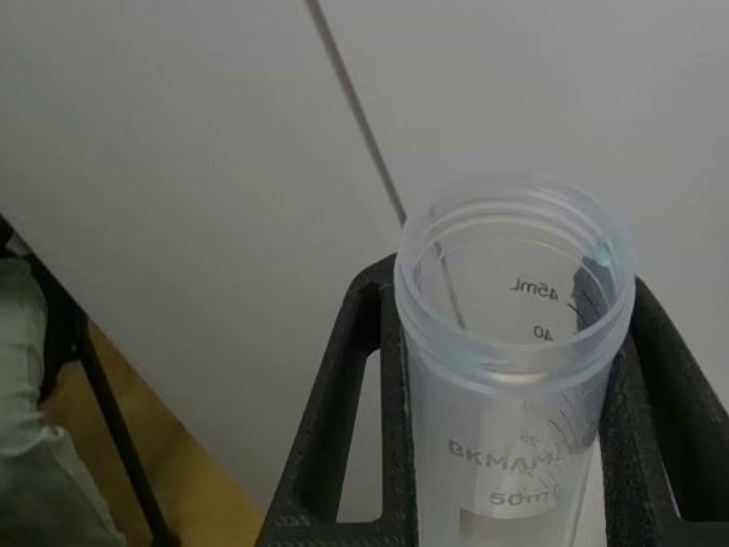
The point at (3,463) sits 1097mm from the camera.
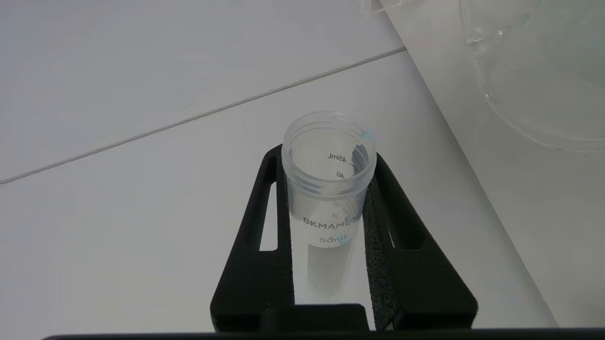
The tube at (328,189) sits 101mm from the camera.
